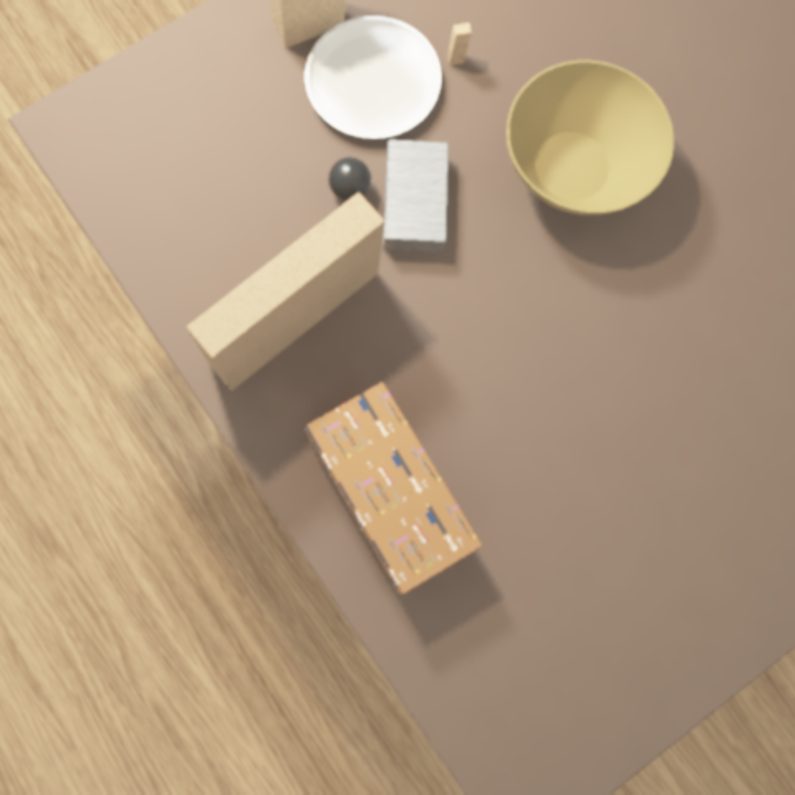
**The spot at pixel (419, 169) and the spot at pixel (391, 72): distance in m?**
0.130

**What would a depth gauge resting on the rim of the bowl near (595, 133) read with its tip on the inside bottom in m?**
0.060

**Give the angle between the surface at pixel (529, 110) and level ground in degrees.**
58

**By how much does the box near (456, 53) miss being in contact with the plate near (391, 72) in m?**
0.015

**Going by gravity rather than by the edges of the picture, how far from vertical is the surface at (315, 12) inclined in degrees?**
0

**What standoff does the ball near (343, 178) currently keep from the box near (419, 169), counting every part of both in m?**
0.015

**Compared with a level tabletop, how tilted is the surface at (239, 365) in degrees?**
90

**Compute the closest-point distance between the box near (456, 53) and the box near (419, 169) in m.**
0.106

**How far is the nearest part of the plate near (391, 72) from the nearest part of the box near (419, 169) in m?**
0.012

